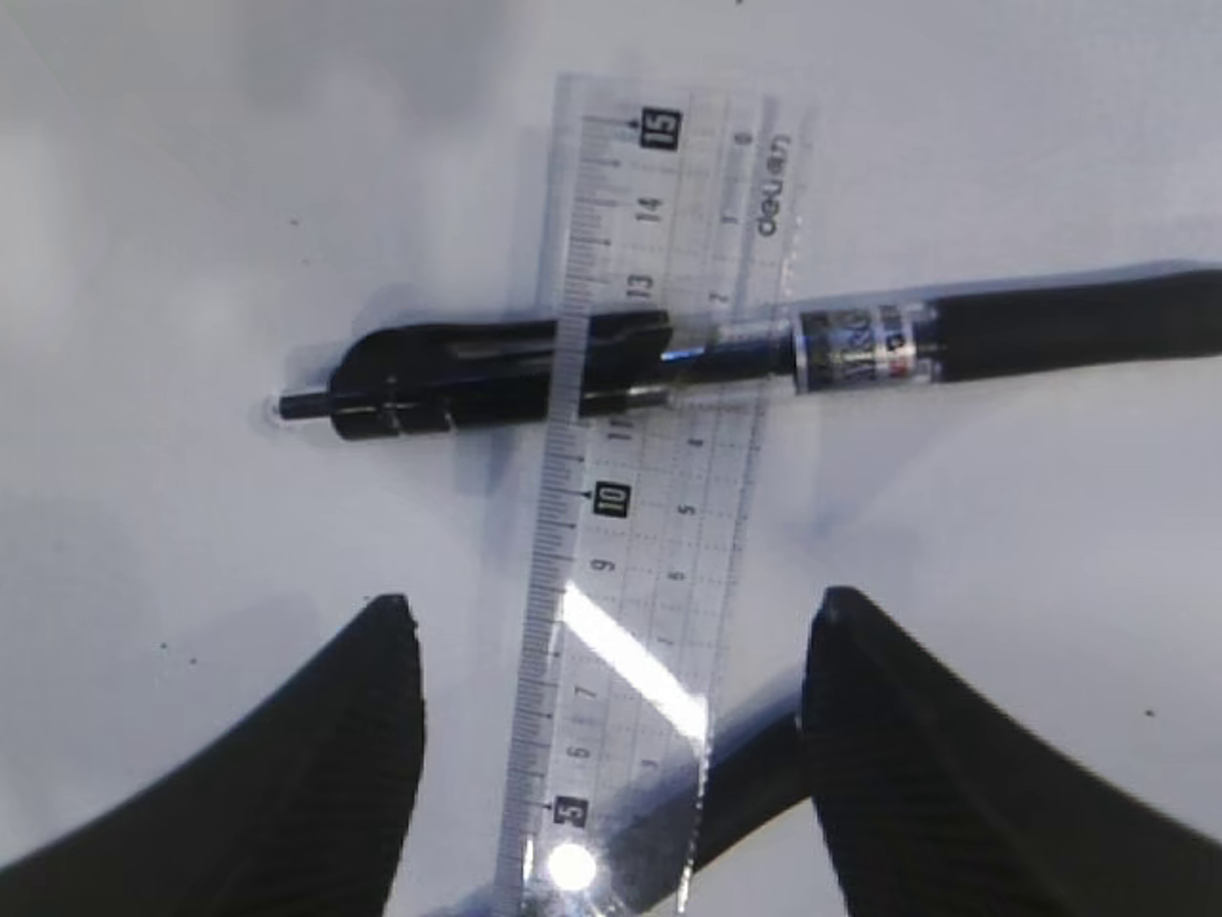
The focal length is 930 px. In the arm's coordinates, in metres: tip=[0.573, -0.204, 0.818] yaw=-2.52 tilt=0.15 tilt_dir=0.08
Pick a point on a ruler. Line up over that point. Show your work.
Ruler: pixel (642, 497)
Where the gripper would land: (615, 568)
Gap right in the picture ≈ 0.004 m
Gap up in the picture ≈ 0.011 m
Picture right, in the arm's axes = (cos(yaw), sin(yaw)) = (cos(-2.52), sin(-2.52)) = (-0.813, -0.582)
Picture up, in the arm's axes = (-sin(yaw), cos(yaw)) = (0.582, -0.813)
Move = gap right × picture right + gap up × picture up = 0.004 × (-0.813, -0.582) + 0.011 × (0.582, -0.813) = (0.003, -0.011) m
Goal = tip + move = (0.573, -0.204) + (0.003, -0.011) = (0.576, -0.215) m
Length of the move = √(0.003² + (-0.011)²) = 0.011 m
Lined up already (within 0.02 m)? 0.011 < 0.02, so yes
